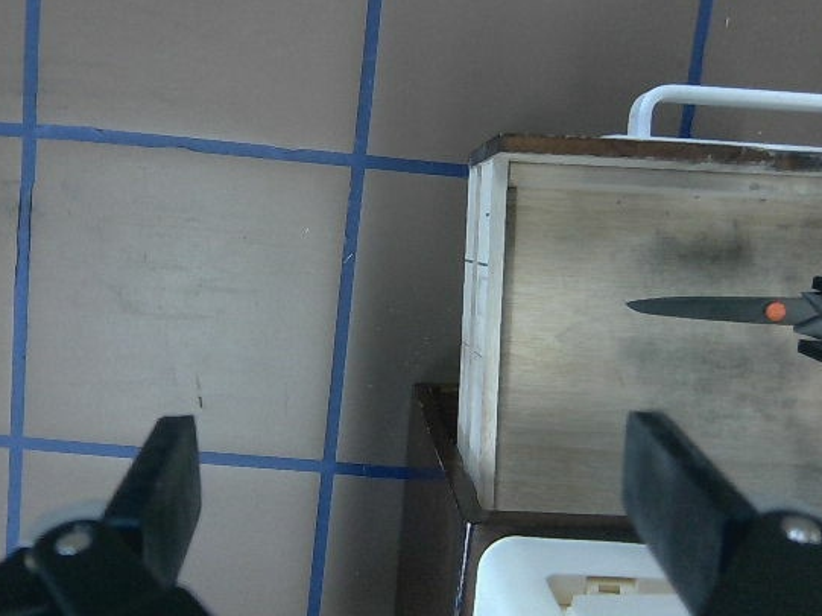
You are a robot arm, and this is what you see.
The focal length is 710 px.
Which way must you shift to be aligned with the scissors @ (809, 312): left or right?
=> right
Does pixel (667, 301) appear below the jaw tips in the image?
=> no
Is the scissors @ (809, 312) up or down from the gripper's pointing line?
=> down
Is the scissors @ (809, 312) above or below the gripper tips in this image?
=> above
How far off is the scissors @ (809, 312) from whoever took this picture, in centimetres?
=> 37.4
